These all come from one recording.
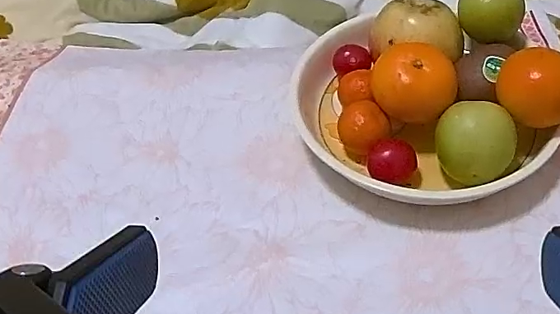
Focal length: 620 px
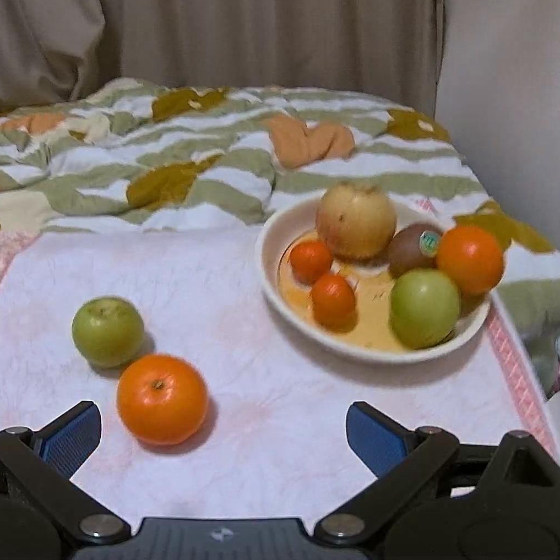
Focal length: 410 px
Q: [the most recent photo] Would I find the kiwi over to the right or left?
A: right
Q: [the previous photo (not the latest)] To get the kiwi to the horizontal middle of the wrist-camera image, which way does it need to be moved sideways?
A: left
